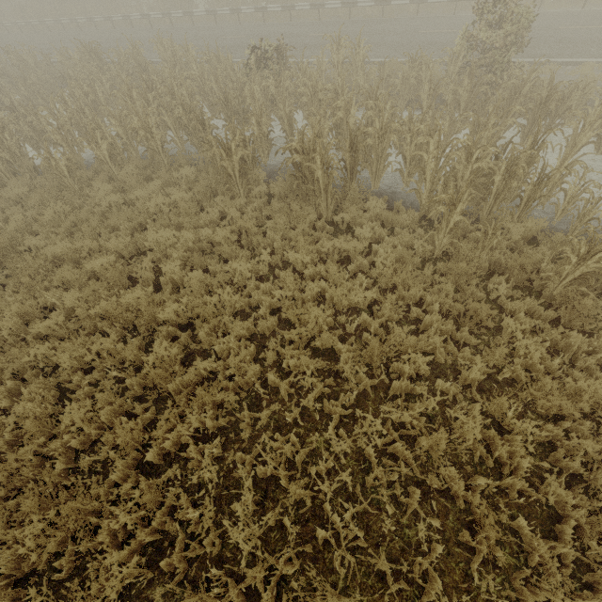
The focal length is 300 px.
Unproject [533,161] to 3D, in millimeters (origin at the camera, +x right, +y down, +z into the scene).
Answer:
(4952, -2971, 6402)

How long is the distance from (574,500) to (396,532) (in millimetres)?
2102

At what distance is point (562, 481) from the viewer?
150 inches

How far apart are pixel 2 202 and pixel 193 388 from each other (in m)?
9.32

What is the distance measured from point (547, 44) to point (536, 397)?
1567 cm

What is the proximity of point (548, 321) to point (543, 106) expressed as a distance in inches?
256

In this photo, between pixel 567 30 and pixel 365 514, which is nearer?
pixel 365 514

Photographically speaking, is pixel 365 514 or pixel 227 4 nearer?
pixel 365 514

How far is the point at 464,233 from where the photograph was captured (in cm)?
661

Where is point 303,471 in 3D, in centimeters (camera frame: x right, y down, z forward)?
(3, 245, 432)

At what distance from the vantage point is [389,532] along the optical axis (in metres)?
3.81

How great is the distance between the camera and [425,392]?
4375 millimetres

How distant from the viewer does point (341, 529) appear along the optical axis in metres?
3.81

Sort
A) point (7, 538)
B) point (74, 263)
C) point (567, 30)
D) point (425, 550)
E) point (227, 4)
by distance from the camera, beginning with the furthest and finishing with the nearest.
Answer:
point (227, 4) > point (567, 30) > point (74, 263) > point (7, 538) > point (425, 550)

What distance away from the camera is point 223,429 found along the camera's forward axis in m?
4.80

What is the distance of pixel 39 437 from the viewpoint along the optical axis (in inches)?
185

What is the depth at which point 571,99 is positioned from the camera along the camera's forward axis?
8.30 meters

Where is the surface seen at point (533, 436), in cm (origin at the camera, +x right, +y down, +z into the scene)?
(316, 185, 409)

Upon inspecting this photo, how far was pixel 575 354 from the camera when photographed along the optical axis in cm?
484

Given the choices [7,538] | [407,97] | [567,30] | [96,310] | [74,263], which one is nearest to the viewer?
[7,538]

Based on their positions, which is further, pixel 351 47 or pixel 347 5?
pixel 347 5

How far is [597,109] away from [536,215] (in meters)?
3.40

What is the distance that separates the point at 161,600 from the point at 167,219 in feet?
22.9
